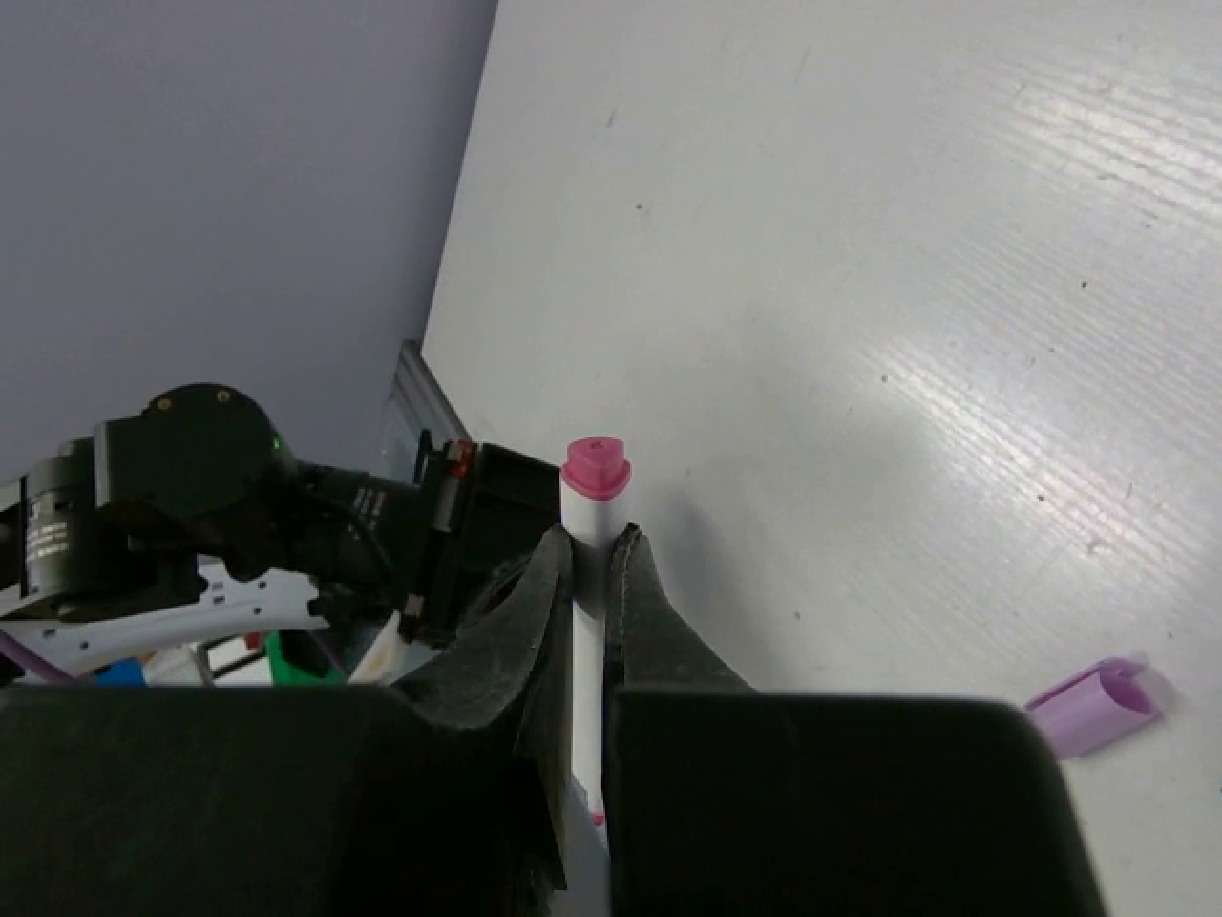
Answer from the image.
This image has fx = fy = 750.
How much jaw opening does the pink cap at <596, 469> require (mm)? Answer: 12 millimeters.
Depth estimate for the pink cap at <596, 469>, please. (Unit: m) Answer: 0.133 meters.
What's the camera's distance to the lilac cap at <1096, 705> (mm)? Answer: 248 millimeters.
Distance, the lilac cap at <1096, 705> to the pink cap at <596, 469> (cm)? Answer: 21.5 centimeters.
